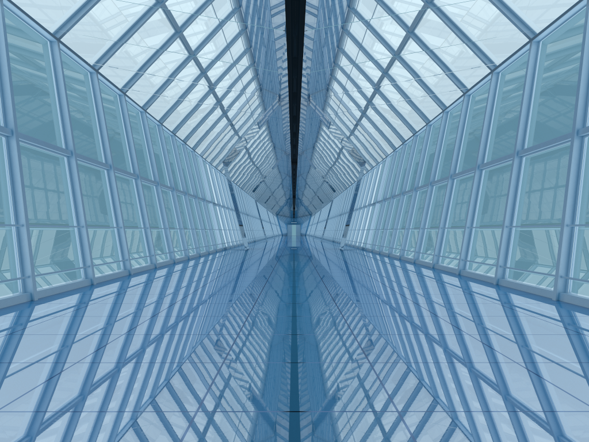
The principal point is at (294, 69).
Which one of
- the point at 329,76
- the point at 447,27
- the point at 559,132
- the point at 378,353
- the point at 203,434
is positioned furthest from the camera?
the point at 559,132

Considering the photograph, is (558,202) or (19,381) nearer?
(19,381)

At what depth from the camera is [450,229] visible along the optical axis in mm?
25573

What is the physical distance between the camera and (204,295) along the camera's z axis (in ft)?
22.5

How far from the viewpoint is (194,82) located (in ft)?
35.3

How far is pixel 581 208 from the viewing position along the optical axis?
3224cm

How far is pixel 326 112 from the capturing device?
1226 cm

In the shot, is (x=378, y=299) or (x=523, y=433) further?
(x=378, y=299)

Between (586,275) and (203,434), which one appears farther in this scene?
(586,275)

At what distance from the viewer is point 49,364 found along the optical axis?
3.31 meters

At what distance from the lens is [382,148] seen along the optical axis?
69.4ft

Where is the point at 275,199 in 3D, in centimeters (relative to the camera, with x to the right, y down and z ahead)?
(-188, 1308, 4893)

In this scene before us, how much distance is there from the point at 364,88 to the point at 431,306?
545cm

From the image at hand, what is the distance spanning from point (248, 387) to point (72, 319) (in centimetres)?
307

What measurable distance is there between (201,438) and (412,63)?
8.13m

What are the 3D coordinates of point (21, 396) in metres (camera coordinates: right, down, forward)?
(-1.49, 1.79, 2.66)

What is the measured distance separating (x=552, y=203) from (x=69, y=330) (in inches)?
1291

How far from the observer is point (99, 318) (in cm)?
506

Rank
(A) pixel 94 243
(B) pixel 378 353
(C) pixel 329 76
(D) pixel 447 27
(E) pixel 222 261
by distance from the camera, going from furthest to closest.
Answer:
1. (A) pixel 94 243
2. (E) pixel 222 261
3. (C) pixel 329 76
4. (D) pixel 447 27
5. (B) pixel 378 353

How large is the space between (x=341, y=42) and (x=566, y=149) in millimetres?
32652

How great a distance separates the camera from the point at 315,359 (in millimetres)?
3441

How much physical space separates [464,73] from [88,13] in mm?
8078

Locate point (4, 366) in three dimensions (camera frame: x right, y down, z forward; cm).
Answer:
(-193, 199, 325)
